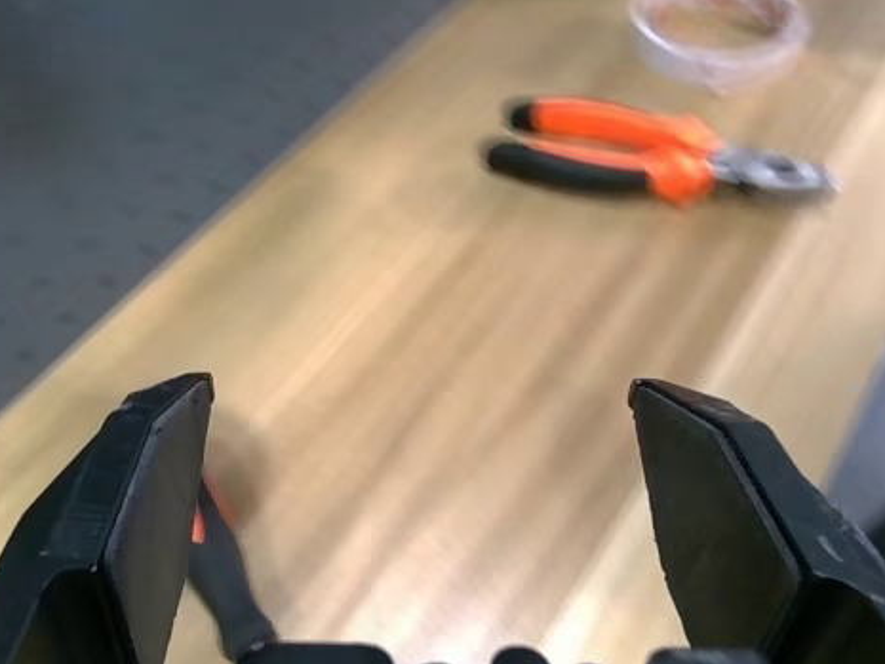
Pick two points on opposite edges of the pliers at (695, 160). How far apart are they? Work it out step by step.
True size ≈ 13.8 cm
Edges: (531, 137), (832, 180)
Size in pixels = √((832 − 531)² + (180 − 137)²) = 304 px
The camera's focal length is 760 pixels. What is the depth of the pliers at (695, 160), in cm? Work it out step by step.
Depth = focal length × true size ÷ size in pixels = 760 × 13.8 ÷ 304 = 34.5 cm
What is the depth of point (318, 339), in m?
0.325
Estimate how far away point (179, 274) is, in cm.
35.5
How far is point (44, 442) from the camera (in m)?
0.309
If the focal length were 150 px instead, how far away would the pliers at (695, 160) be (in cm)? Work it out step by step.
Depth = focal length × true size ÷ size in pixels = 150 × 13.8 ÷ 304 = 6.8 cm
